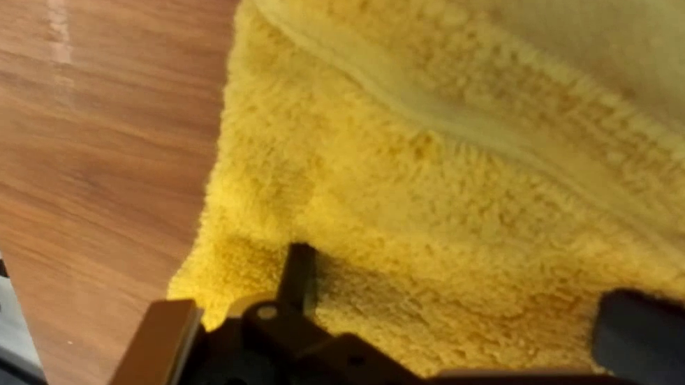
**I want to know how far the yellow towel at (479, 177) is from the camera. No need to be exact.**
126 mm.

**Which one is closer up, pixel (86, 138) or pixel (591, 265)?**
Pixel (591, 265).

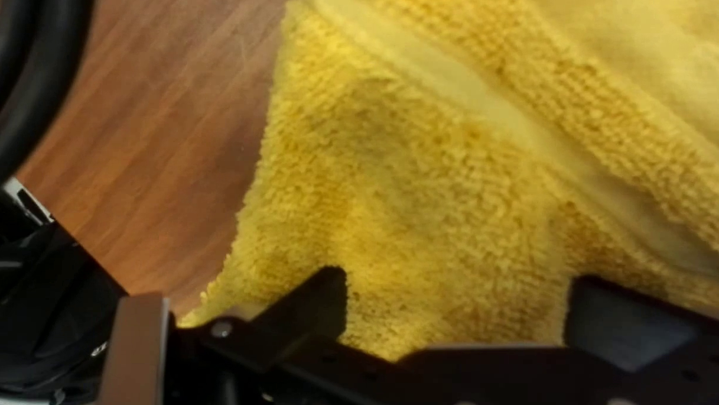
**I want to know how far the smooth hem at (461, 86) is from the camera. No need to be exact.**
122 mm.

